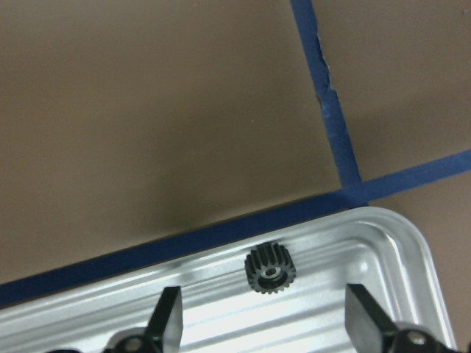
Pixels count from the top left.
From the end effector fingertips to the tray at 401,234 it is 0.072 m.
